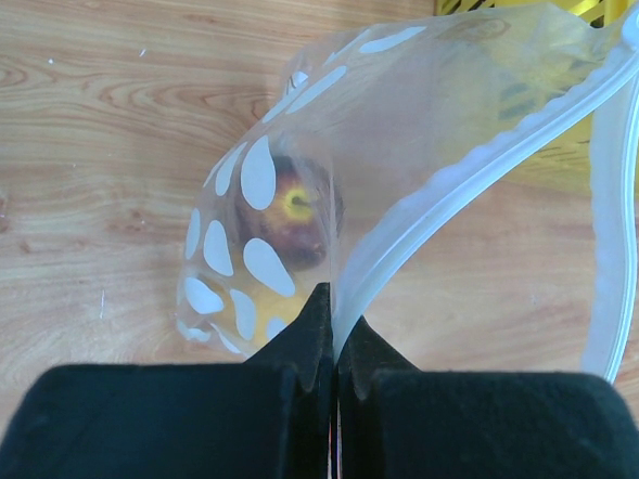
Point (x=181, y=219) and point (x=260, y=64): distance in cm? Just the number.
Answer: 15.0
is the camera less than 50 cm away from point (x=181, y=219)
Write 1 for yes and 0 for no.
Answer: 1
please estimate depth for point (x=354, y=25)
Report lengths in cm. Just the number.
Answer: 39.9
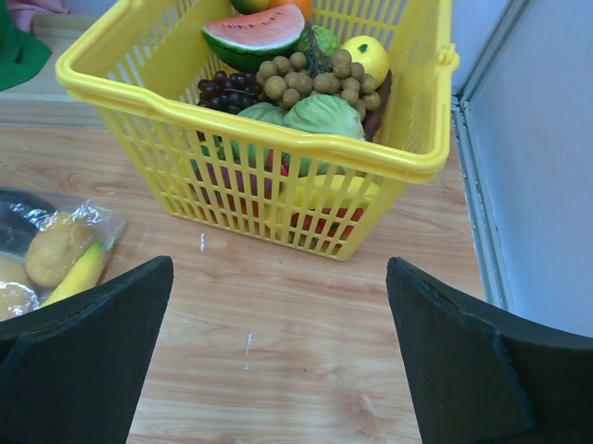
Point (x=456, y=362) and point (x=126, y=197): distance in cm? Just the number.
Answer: 50.6
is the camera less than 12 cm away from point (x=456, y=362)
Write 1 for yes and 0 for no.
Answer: 1
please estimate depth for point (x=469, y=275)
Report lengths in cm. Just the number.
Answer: 48.2
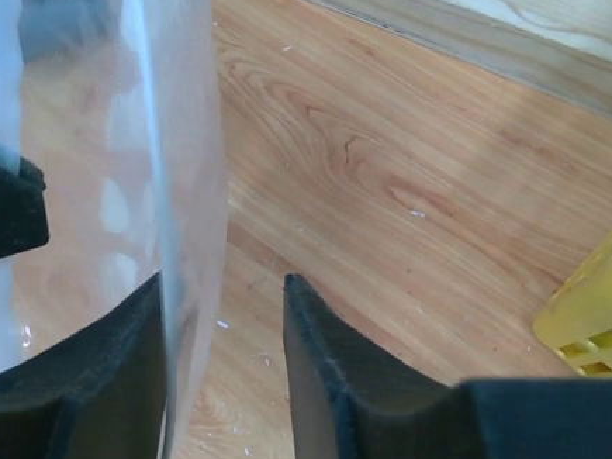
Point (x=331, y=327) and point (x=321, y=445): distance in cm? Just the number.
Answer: 3.0
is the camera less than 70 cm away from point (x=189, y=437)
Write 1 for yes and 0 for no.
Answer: 1
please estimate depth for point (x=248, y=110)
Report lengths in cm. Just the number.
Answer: 41.0
